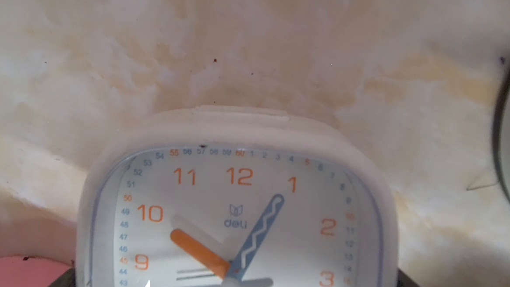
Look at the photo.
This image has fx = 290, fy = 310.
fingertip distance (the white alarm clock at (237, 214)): 2.7 centimetres
